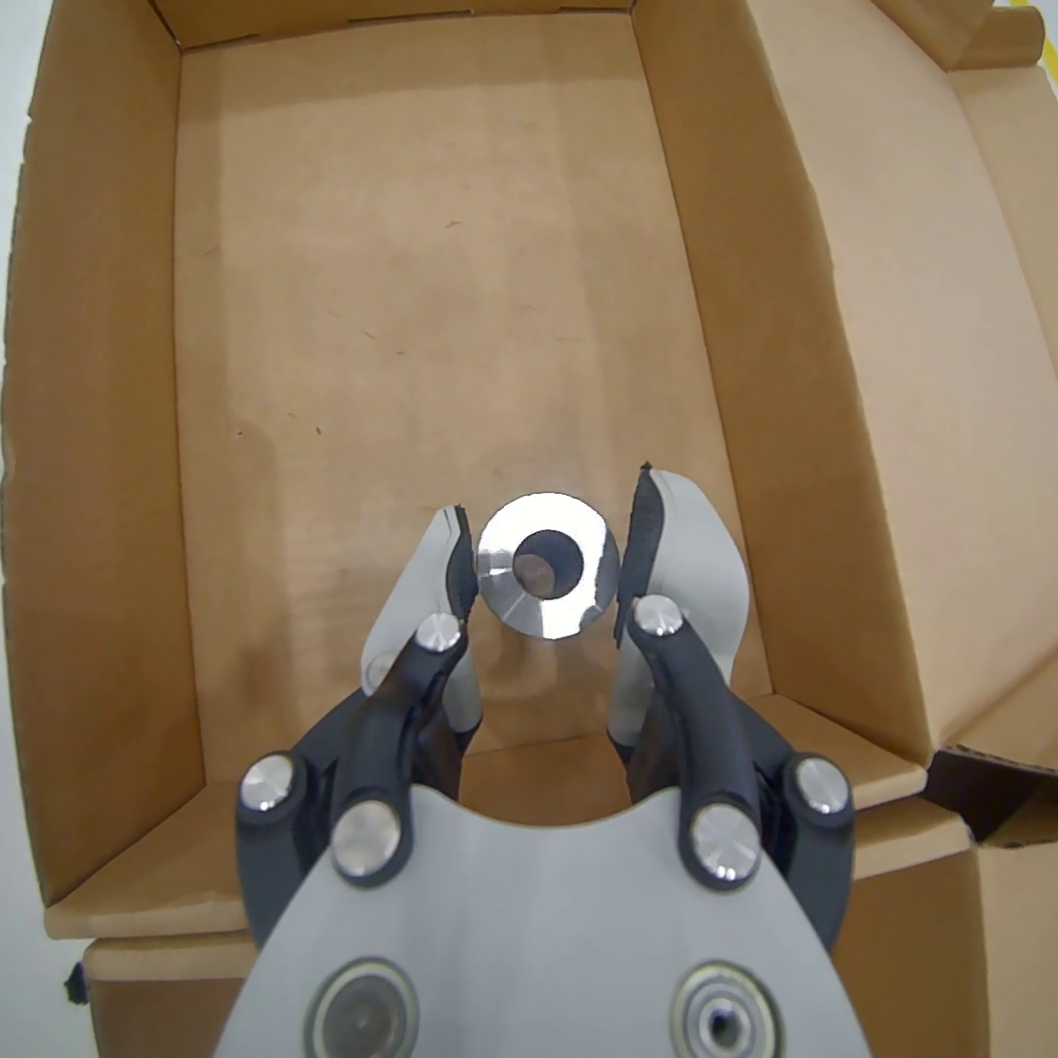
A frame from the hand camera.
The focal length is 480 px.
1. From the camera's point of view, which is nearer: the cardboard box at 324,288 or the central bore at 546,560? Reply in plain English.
Should be the central bore.
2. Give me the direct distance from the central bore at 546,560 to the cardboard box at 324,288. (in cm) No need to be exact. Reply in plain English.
Roughly 15 centimeters.
